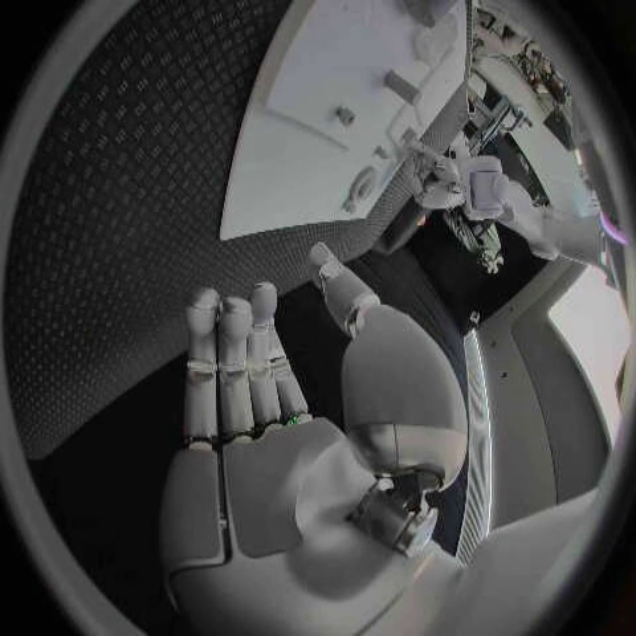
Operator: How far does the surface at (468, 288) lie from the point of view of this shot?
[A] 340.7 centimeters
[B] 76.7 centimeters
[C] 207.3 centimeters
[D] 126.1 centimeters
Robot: C
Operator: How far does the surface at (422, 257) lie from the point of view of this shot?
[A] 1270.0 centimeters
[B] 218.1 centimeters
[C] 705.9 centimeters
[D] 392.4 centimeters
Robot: B
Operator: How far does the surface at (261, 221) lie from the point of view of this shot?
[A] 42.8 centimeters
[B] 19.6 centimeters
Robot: B
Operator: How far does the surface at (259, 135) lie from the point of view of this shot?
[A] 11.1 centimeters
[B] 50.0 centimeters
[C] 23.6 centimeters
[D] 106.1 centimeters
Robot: A
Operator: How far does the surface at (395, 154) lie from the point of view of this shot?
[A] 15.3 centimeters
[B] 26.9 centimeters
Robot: B
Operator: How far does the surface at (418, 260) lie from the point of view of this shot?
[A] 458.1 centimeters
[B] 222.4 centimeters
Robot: B
